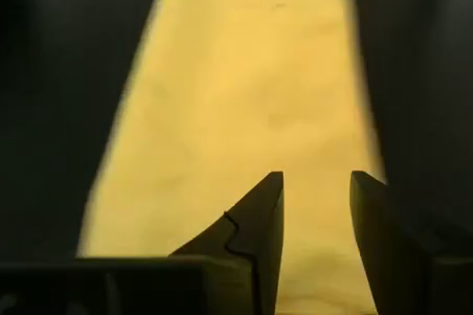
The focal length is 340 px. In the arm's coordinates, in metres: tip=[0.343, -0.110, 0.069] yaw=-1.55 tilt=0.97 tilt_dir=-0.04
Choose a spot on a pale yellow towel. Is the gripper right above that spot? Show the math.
Pale yellow towel: at (241, 109)
Spot straight below the gripper: (294, 249)
Gap right in the image ≈ -0.032 m
Gap up in the image ≈ 0.083 m
Image right, in the arm's axes = (cos(yaw), sin(yaw)) = (cos(-1.55), sin(-1.55)) = (0.021, -1.000)
Image up, in the arm's axes = (-sin(yaw), cos(yaw)) = (1.000, 0.021)
Move = gap right × image right + gap up × image up = -0.032 × (0.021, -1.000) + 0.083 × (1.000, 0.021) = (0.082, 0.034) m
New position = tip + move = (0.343, -0.110) + (0.082, 0.034) = (0.425, -0.076) m
Distance to move = √(0.082² + 0.034²) = 0.089 m
Lined up (within 0.02 m)? 0.089 ≥ 0.02, so no
